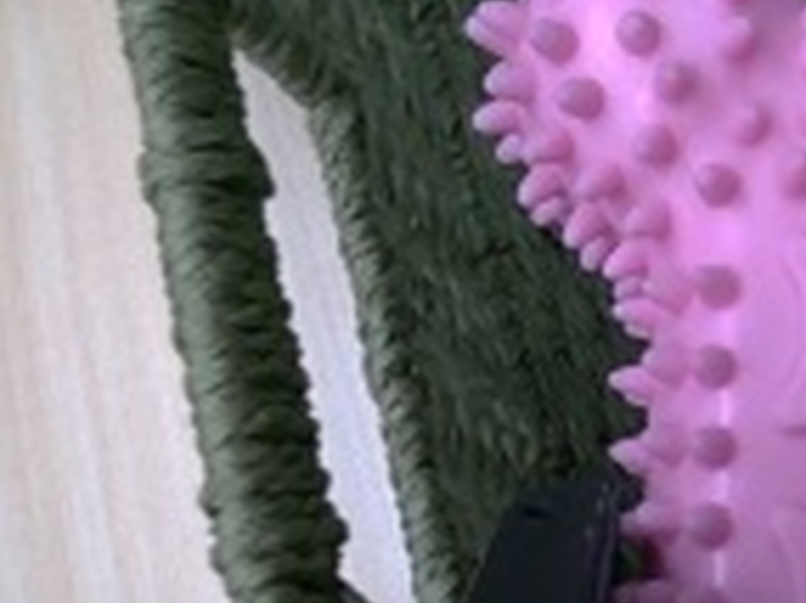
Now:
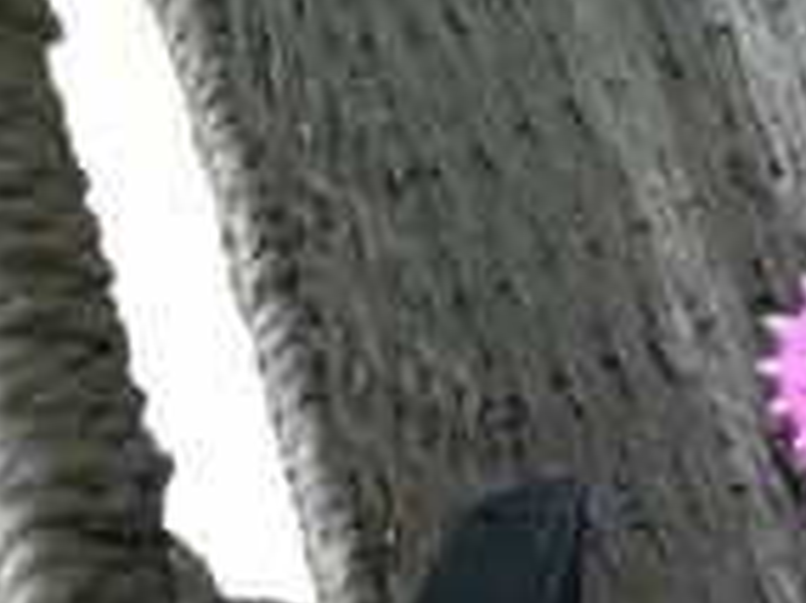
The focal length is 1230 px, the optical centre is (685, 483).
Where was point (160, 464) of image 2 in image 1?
[341, 531]
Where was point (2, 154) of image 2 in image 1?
[249, 302]
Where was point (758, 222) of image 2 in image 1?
hidden
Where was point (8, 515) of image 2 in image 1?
[256, 573]
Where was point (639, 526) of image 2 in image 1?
hidden
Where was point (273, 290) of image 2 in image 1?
[398, 374]
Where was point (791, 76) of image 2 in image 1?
out of view
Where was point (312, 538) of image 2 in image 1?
[420, 575]
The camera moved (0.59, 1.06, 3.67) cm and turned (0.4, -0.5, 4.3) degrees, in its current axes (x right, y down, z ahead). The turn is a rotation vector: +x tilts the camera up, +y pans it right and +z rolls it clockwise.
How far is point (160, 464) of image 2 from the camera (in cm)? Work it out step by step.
Match in image 1: (341, 531)
Lens distortion: small
Corrected for the turn = (341, 531) rotated by (-0.4, 0.5, -4.3) degrees = (357, 565)
Parallax in x = 357 - 160 = 197 px
Pixels from centre = 357 - 685 = -328 px
Depth = (focal length × move right - pixels from centre × move ahead) / parallax = (1230 × 0.59 - (-328) × 3.67) / 197 = (725.7 - (-1203.76)) / 197 = 1929.46 / 197 = 9.8 cm
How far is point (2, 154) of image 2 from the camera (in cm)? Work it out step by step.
Match in image 1: (249, 302)
Lens distortion: small
Corrected for the turn = (249, 302) rotated by (-0.4, 0.5, -4.3) degrees = (249, 344)
Parallax in x = 249 - 2 = 247 px
Pixels from centre = 249 - 685 = -436 px
Depth = (focal length × move right - pixels from centre × move ahead) / parallax = (1230 × 0.59 - (-436) × 3.67) / 247 = (725.7 - (-1600.12)) / 247 = 2325.82 / 247 = 9.4 cm
